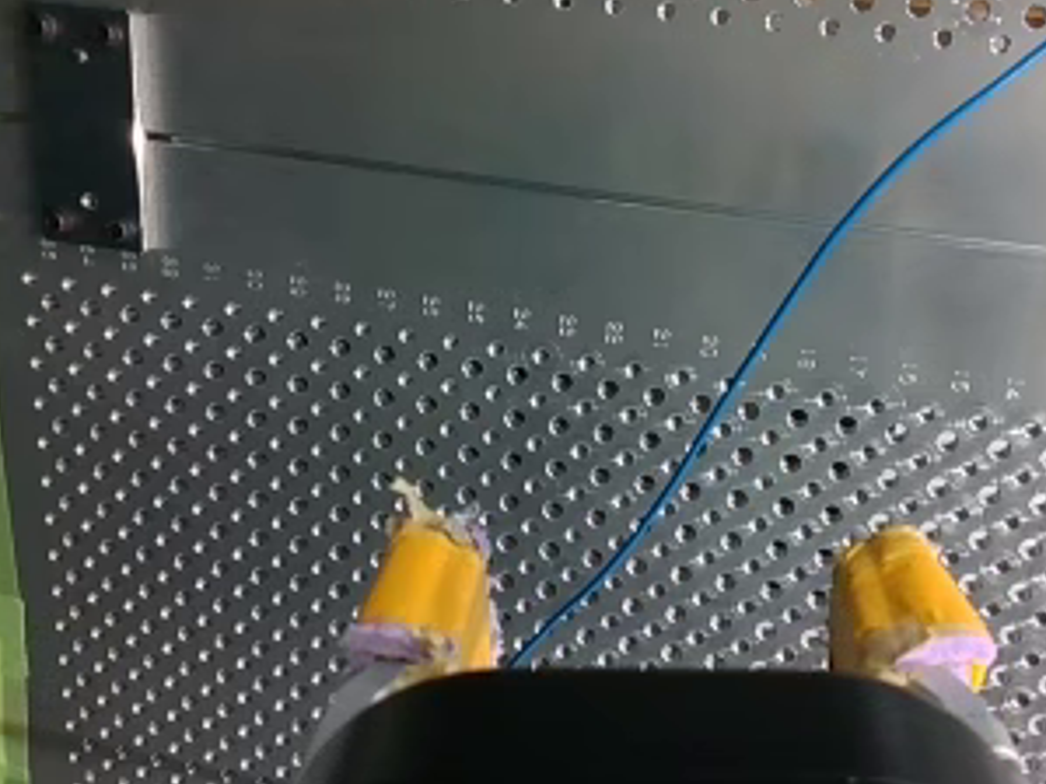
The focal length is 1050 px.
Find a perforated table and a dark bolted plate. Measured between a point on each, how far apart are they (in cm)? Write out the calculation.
Perforated table: pixel (337, 407), depth ≈ 46.8 cm
Dark bolted plate: pixel (89, 124), depth ≈ 44.4 cm
Difference in the image plane ≈ 15.3 cm
Depth difference = 46.8 - 44.4 = 2.4 cm
Total distance = √(difference in the image plane² + depth difference²) = √(15.3² + 2.4²) = 15.5 cm
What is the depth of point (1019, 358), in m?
0.406
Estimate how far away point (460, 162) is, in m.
0.424
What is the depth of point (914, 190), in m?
0.394
